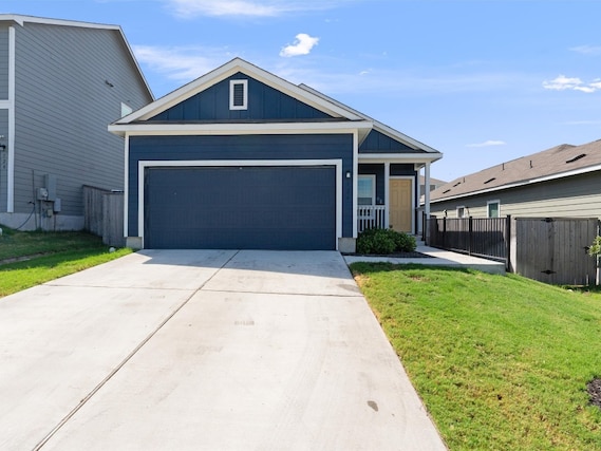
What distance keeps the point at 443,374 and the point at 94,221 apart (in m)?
14.2

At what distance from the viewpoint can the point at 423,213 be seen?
46.2 feet

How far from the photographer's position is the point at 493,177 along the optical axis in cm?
1719

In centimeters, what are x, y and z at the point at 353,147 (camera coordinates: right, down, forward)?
(135, -201, 977)

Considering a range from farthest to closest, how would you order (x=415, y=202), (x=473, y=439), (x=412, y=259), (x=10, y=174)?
1. (x=415, y=202)
2. (x=10, y=174)
3. (x=412, y=259)
4. (x=473, y=439)

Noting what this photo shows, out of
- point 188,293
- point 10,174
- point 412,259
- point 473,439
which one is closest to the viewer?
point 473,439

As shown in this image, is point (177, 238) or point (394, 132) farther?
point (394, 132)

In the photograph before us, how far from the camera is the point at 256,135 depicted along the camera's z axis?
386 inches

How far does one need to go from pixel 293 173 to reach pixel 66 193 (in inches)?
356

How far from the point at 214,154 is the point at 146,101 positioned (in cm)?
1297

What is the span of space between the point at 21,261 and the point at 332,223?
741 cm

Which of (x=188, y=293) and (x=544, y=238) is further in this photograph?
(x=544, y=238)

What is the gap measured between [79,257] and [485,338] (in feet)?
28.4

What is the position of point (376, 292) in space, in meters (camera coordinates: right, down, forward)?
(1.12, 0.98, 5.65)

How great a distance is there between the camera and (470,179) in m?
21.2

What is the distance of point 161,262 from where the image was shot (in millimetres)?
8017

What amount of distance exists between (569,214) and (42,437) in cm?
1304

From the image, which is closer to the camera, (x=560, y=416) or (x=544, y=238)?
(x=560, y=416)

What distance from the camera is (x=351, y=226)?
9723 millimetres

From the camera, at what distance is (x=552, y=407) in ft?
9.63

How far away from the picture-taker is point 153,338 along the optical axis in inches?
152

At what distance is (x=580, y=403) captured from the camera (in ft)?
9.93

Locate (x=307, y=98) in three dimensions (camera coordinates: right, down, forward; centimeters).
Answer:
(18, -325, 974)
